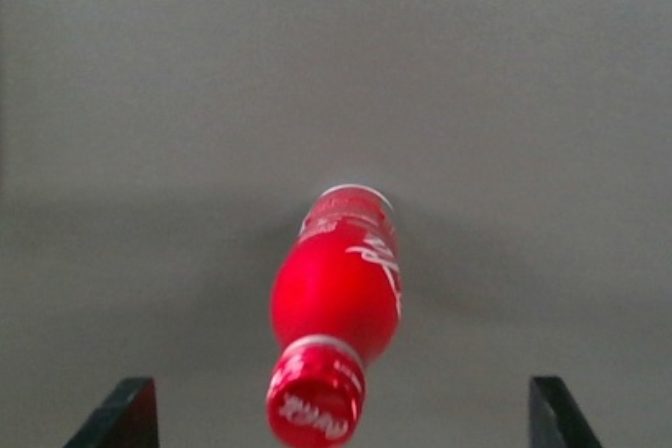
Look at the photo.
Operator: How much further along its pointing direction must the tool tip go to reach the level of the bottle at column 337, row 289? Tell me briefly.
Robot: Roughly 2.2 inches.
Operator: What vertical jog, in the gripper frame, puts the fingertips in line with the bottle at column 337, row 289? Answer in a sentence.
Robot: The bottle at column 337, row 289 is 0.3 inches up.
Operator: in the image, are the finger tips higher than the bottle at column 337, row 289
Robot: No.
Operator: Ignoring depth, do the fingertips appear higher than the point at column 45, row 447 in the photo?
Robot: Yes.
